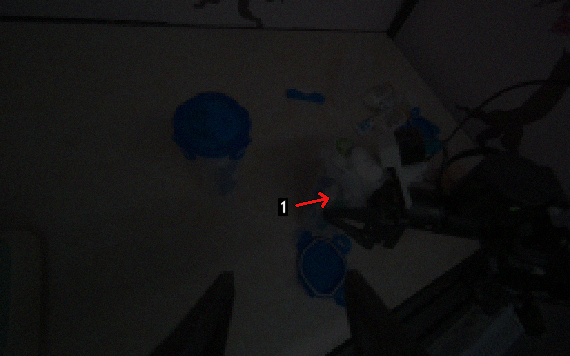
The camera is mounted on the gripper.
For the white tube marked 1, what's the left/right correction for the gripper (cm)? 5.3 to the right
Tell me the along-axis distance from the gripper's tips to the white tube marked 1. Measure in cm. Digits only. 15.8
